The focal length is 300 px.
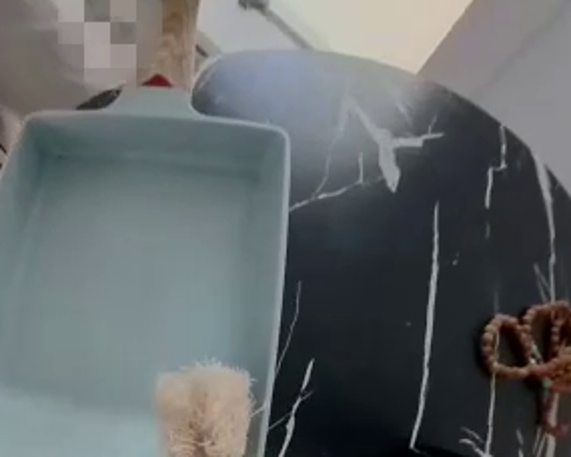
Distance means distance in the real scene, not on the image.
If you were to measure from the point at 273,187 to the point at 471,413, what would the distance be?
0.739 ft

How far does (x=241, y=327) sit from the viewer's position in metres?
0.175

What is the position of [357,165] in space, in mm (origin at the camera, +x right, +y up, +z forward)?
(57, 50, 251)

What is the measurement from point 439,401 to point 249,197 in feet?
0.657

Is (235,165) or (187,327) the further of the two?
(235,165)

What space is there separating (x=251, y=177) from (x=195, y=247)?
6.4 centimetres

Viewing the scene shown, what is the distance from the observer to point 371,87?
0.973 ft

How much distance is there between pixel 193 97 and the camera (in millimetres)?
240

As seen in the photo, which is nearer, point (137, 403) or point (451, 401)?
point (137, 403)

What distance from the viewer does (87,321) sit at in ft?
0.495

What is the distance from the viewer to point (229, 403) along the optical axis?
93mm

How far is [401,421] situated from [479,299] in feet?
0.396

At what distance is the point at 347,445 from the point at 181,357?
0.124 metres

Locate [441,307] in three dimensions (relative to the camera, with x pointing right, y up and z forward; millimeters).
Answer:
(121, -54, 225)

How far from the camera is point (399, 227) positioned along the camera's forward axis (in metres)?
0.239

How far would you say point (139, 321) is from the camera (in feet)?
0.526

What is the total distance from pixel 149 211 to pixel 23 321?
11.1 cm

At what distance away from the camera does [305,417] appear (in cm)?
16.7

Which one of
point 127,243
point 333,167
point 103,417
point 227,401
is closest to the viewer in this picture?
point 227,401

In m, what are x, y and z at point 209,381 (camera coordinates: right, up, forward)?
(-0.025, -0.054, 0.095)

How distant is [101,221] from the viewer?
0.176 meters

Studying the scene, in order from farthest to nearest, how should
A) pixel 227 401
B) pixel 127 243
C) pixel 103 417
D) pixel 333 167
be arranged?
pixel 333 167
pixel 127 243
pixel 103 417
pixel 227 401
